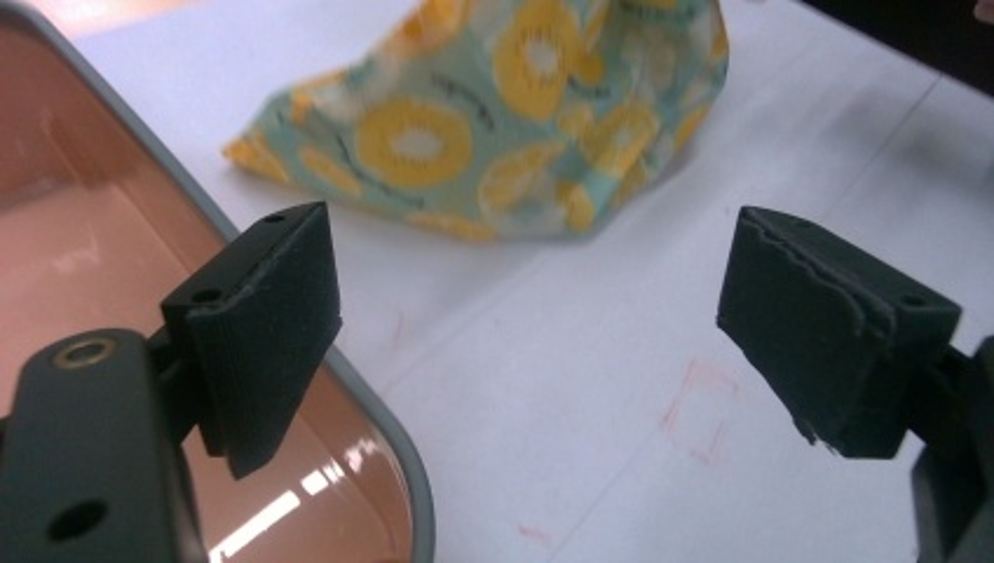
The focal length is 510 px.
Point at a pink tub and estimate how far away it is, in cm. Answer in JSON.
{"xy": [71, 235], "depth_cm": 22.0}
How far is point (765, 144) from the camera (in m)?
0.349
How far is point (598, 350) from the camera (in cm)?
23.8
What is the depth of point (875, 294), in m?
0.069
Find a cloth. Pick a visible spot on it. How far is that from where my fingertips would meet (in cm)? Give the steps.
Where the fingertips would meet: at (519, 259), depth ≈ 10.8 cm
Cloth: at (505, 116), depth ≈ 23.4 cm
Forward = object depth - fingertip depth = 23.4 - 10.8 = 12.6 cm
Right of the fingertips ≈ -0.1 cm
Down from the fingertips ≈ -7.2 cm
Straight-line distance = √(forward² + right² + down²) = √(12.6² + (-0.1)² + (-7.2)²) = 14.5 cm
